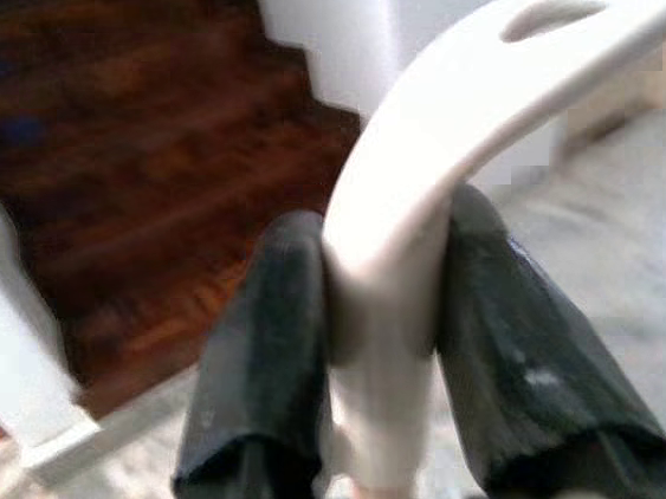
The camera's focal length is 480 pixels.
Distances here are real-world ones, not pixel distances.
- the point at x=382, y=477 / the point at x=409, y=357 distance: 1.5 in.
- distant one of the point at x=17, y=361, the point at x=409, y=357: The point at x=17, y=361.
- the point at x=33, y=475 to the point at x=382, y=477 depth separation: 33.3 in.
- the point at x=400, y=259 camera range: 2.7 in.
- the point at x=400, y=259 / the point at x=17, y=361 distance: 39.9 in.
